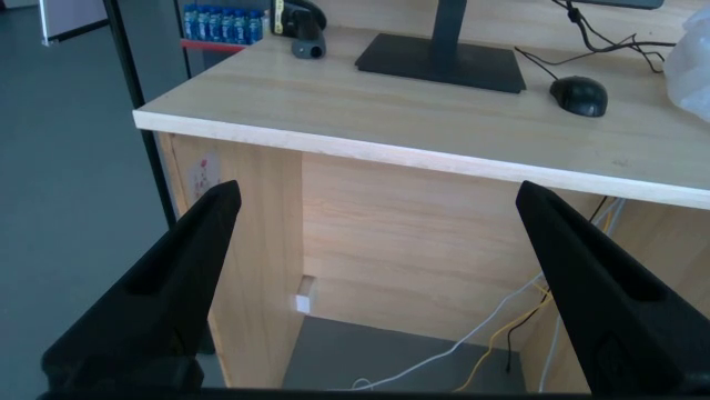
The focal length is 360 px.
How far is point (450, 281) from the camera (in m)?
1.038
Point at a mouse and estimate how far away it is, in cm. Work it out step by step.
Position in the image: (578, 92)
Edge pixels: (550, 88), (607, 102)
Size in the image = √((607 − 550)² + (102 − 88)²) = 59 px
Actual size ≈ 6.8 cm
Distance = focal length × actual size ÷ size in the image = 360 × 6.8 ÷ 59 = 41.5 cm
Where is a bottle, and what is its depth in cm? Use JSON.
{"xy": [240, 20], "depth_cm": 132.3}
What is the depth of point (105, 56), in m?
2.517
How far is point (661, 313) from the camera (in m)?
0.076
